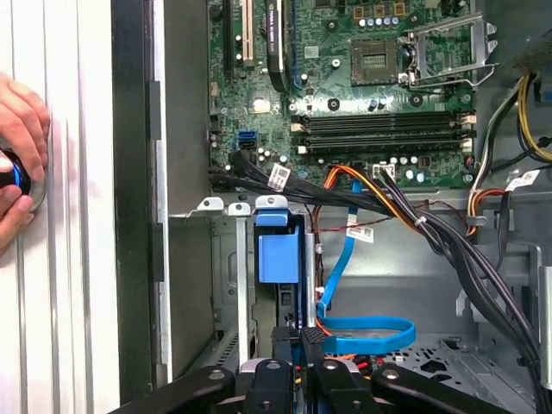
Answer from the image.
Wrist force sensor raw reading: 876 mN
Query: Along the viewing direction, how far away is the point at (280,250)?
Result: around 0.187 meters
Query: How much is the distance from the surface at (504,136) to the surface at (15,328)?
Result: around 0.548 meters
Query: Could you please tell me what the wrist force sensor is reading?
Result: 876 mN
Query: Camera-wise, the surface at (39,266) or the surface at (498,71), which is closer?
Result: the surface at (498,71)
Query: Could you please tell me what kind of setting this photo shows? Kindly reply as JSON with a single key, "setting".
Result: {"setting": "the inside of an open computer case"}
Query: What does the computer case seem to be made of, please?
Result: The case seems to be made of sheet metal.
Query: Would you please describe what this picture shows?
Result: A black gripper reaches into an open computer case containing a circuit board, bundled cables and a blue part, while a person's hand holds a round dark object at the left.
